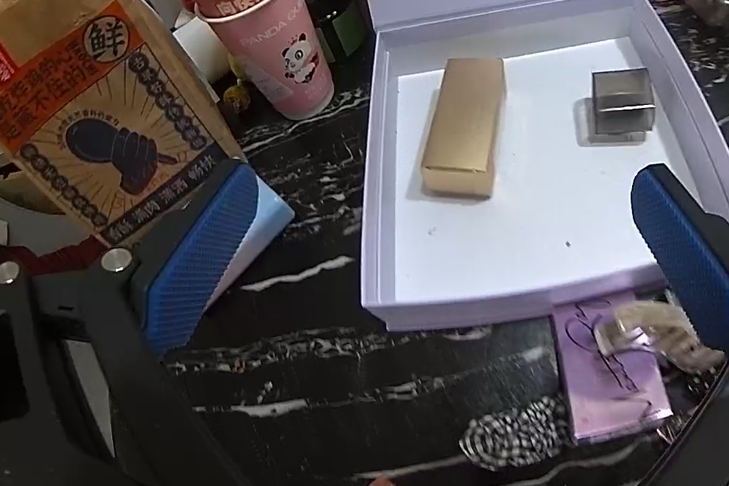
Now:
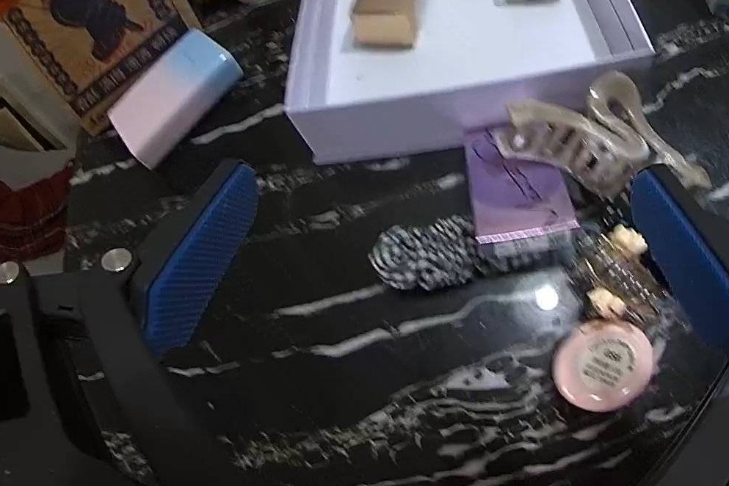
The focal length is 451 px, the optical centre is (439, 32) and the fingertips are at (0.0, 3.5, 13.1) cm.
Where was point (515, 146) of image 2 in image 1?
[616, 344]
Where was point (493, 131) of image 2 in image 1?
[586, 311]
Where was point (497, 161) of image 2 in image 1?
[591, 347]
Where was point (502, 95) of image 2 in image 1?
[600, 283]
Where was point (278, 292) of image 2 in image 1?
[356, 456]
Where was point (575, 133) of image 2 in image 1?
[678, 330]
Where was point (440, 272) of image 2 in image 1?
[532, 456]
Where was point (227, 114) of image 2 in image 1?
[280, 260]
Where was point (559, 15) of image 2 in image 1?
[648, 158]
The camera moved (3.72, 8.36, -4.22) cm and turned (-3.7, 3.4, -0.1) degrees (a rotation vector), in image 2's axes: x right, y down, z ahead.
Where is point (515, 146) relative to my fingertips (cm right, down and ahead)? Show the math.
In image 1: (616, 344)
Lens distortion: too large to triangulate
Depth ~ 22.9 cm
Right of the camera ~ 4.0 cm
Down from the camera ~ 6.0 cm
From the fingertips = (right, down, depth) - fingertips = (4.0, 6.0, 22.9) - (0.0, 3.5, 13.1) = (4.0, 2.5, 9.8) cm
Between the fingers? no
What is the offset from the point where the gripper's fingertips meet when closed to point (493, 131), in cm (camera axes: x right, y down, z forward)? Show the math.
In image 1: (586, 311)
Lens distortion: too large to triangulate
Depth ~ 27.2 cm
Right of the camera = (x - centre x) * depth / focal length = (493 - 439) * 27.2 / 451 = 3.3 cm
Down from the camera = (y - centre y) * depth / focal length = (131 - 32) * 27.2 / 451 = 6.0 cm
From the fingertips = (right, down, depth) - fingertips = (3.3, 6.0, 27.2) - (0.0, 3.5, 13.1) = (3.3, 2.5, 14.1) cm
Between the fingers? no
